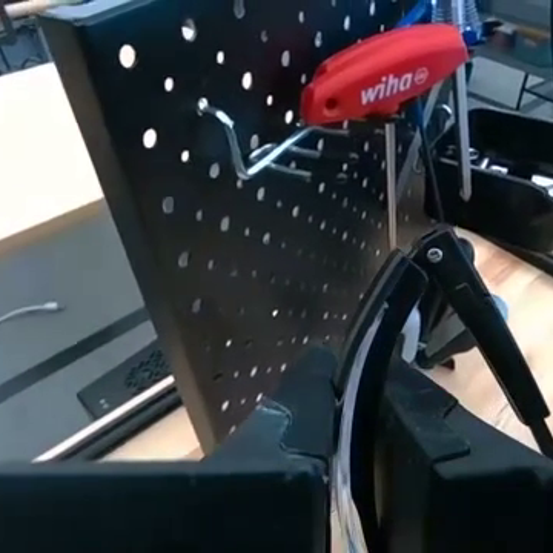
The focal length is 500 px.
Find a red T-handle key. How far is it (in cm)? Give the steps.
Location: (383, 77)
Endpoints: (299, 109), (465, 43)
Span in pixels = sqrt((465 - 299)**2 + (109 - 43)**2) = 179 px
Actual span ~ 7.9 cm
Distance = focal length * actual span / span in pixels = 500 * 7.9 / 179 = 22.1 cm
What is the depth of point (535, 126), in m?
0.39
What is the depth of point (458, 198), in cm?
35.1
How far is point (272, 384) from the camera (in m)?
0.30
